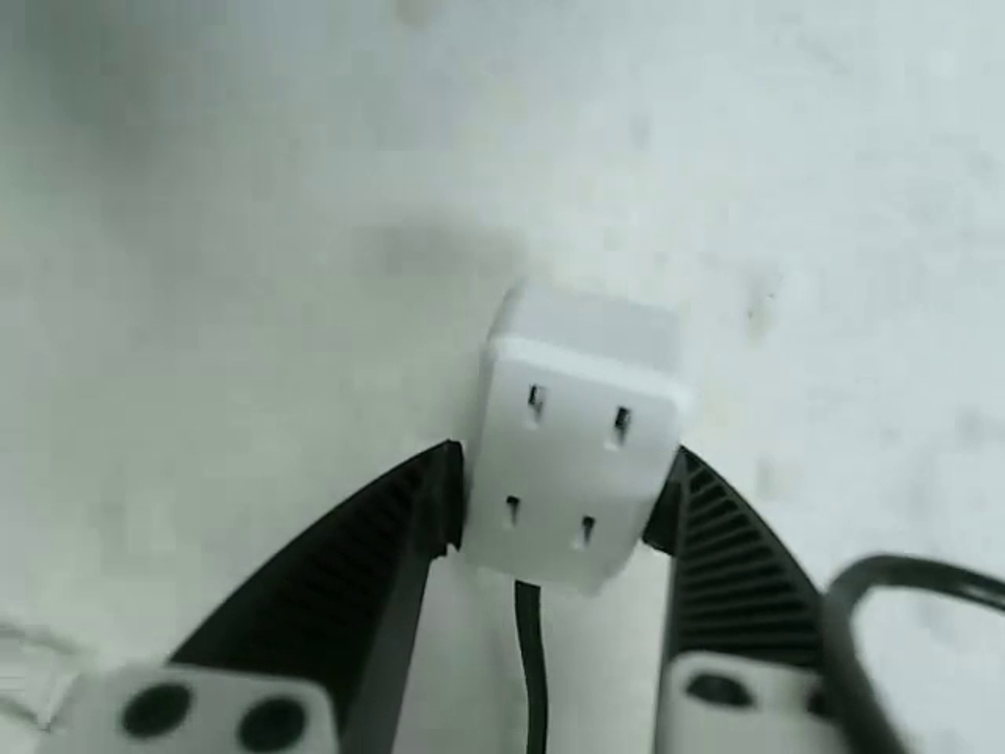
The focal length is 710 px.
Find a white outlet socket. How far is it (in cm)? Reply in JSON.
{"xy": [577, 457], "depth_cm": 11.8}
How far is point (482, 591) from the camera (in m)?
0.208
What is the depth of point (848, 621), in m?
0.085
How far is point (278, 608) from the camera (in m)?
0.089
